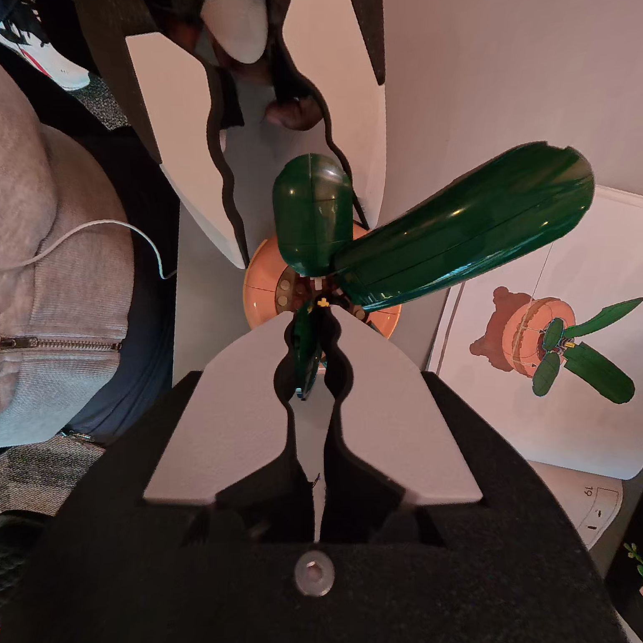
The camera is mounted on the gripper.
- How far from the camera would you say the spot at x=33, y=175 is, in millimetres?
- 209 millimetres.
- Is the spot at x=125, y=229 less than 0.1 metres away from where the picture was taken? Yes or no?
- No.
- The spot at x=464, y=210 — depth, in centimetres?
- 10.9 centimetres.
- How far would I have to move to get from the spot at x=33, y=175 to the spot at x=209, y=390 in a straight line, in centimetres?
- 22.0 centimetres.
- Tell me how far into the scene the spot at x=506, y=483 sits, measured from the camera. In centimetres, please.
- 6.5 centimetres.
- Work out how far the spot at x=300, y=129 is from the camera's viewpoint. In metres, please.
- 0.182 metres.
